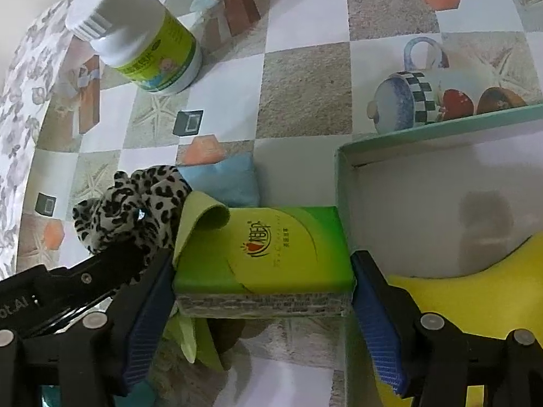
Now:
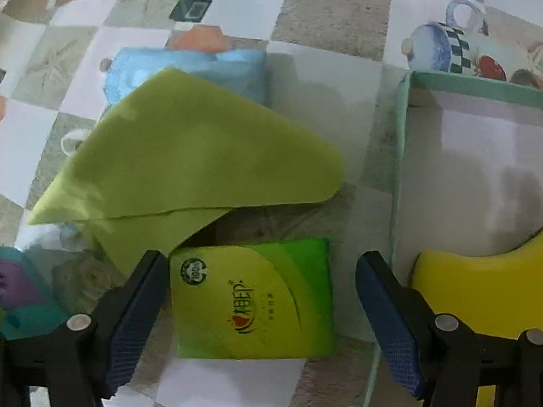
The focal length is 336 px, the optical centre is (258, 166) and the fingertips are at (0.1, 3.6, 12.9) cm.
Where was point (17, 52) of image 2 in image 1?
[60, 180]
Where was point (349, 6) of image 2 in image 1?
[315, 85]
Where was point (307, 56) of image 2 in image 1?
[288, 146]
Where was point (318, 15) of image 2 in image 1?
[290, 103]
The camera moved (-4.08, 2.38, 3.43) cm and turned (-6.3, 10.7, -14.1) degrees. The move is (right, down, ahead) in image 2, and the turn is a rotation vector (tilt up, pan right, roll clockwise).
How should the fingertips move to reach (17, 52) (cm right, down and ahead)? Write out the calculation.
In image 1: (60, 180)
Lens distortion: too large to triangulate
Depth ≈ 21.3 cm
Right of the camera ≈ -19.9 cm
Down from the camera ≈ -9.4 cm
From the fingertips = (right, down, depth) - fingertips = (-19.9, -9.4, 21.3) - (0.1, 3.6, 12.9) = (-20.0, -13.0, 8.4) cm
If I closed now, would that point be between the fingertips? no
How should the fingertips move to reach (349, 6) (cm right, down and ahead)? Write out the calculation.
In image 1: (315, 85)
Lens distortion: too large to triangulate
Depth ≈ 17.5 cm
Right of the camera ≈ 5.3 cm
Down from the camera ≈ -9.4 cm
From the fingertips = (right, down, depth) - fingertips = (5.3, -9.4, 17.5) - (0.1, 3.6, 12.9) = (5.2, -13.0, 4.6) cm
If I closed now, would that point be between the fingertips? no
